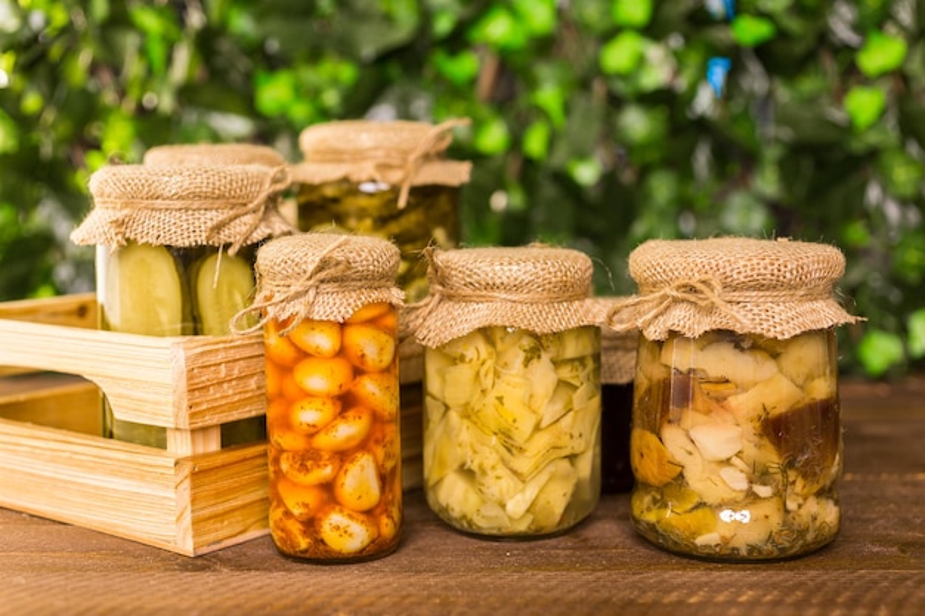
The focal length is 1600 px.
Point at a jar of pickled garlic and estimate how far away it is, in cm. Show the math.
Pixel: (331, 393)
Opposite edges: (325, 234), (337, 562)
Size in pixels = sqrt((337 - 325)**2 + (562 - 234)**2) = 328 px
Physical size ~ 15.3 cm
Depth = focal length * physical size / size in pixels = 1600 * 15.3 / 328 = 74.6 cm
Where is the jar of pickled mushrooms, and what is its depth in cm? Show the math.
Pixel: (736, 398)
Opposite edges: (733, 238), (739, 560)
Size in pixels = sqrt((739 - 733)**2 + (560 - 238)**2) = 322 px
Physical size ~ 15.0 cm
Depth = focal length * physical size / size in pixels = 1600 * 15.0 / 322 = 74.5 cm
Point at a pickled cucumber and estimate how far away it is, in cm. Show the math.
Pixel: (144, 291)
Opposite edges: (129, 244), (157, 334)
Size in pixels = sqrt((157 - 129)**2 + (334 - 244)**2) = 94 px
Physical size ~ 4.7 cm
Depth = focal length * physical size / size in pixels = 1600 * 4.7 / 94 = 80.0 cm
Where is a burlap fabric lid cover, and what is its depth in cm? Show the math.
Pixel: (735, 288)
Opposite edges: (613, 312), (835, 282)
Size in pixels = sqrt((835 - 613)**2 + (312 - 282)**2) = 224 px
Physical size ~ 10.3 cm
Depth = focal length * physical size / size in pixels = 1600 * 10.3 / 224 = 73.6 cm
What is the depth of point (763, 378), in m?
0.735
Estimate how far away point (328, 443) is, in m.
0.735
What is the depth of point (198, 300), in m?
0.801
